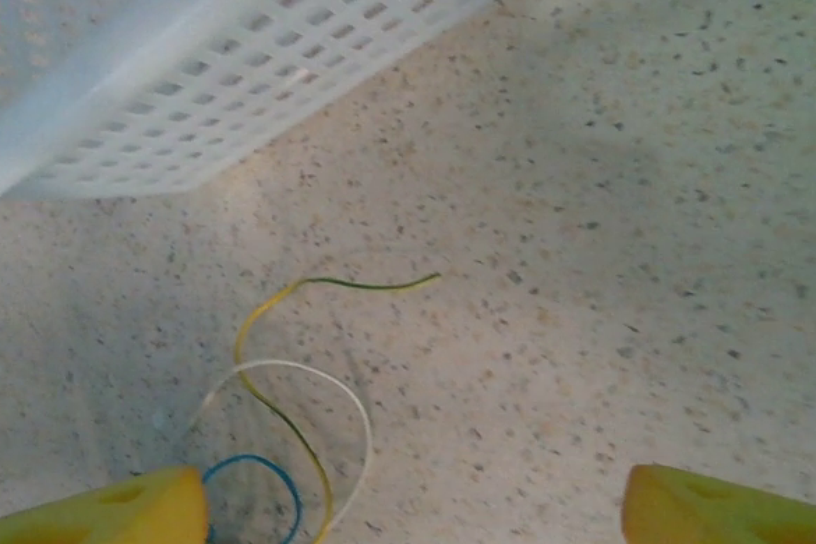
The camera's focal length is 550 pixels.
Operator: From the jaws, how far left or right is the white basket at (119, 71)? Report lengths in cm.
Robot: left: 5.8 centimeters
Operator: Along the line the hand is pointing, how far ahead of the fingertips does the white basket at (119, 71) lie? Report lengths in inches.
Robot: 1.8 inches
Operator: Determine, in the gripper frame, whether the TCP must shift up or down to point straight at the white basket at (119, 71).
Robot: up
